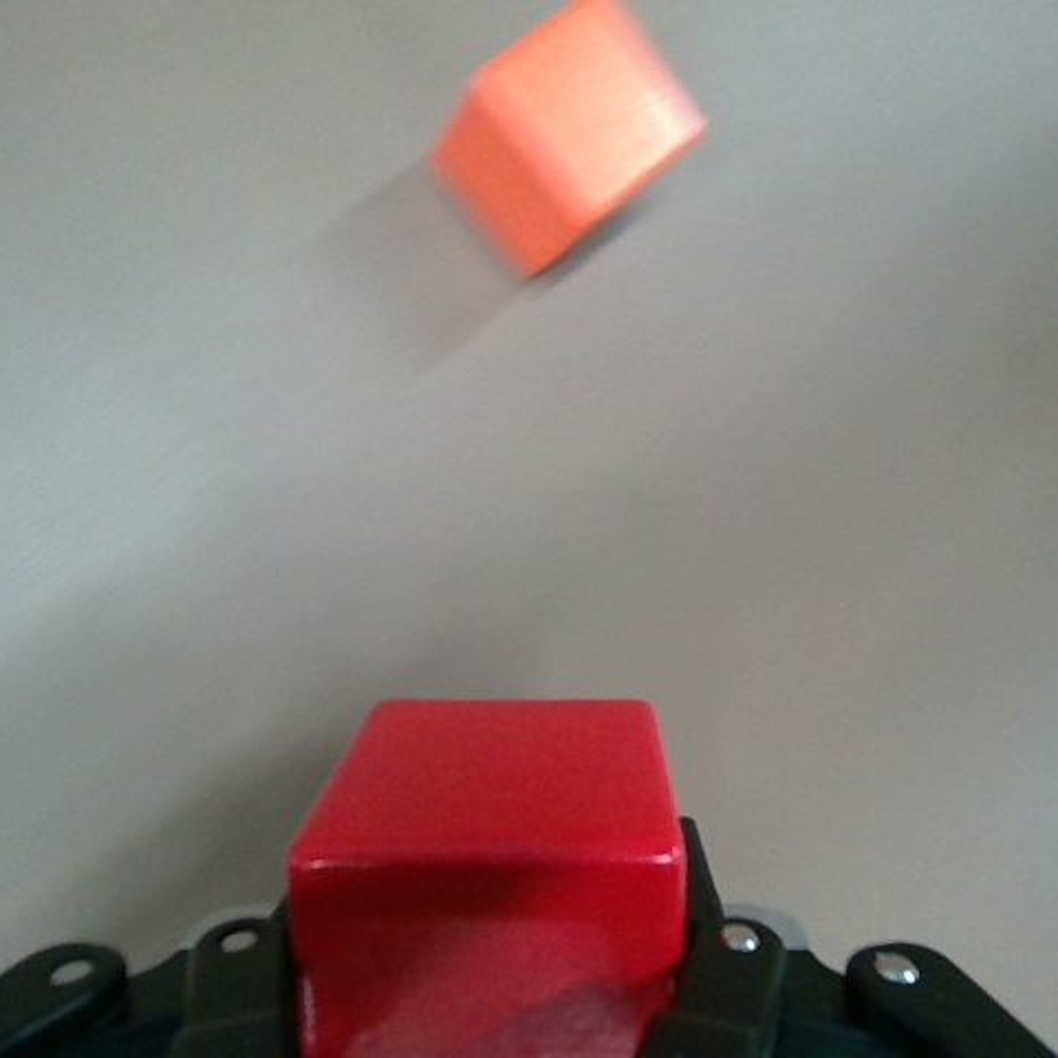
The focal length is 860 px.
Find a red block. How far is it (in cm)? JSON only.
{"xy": [486, 858], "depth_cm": 10.6}
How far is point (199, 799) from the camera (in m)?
0.232
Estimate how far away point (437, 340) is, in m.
0.268
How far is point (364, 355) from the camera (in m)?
0.258
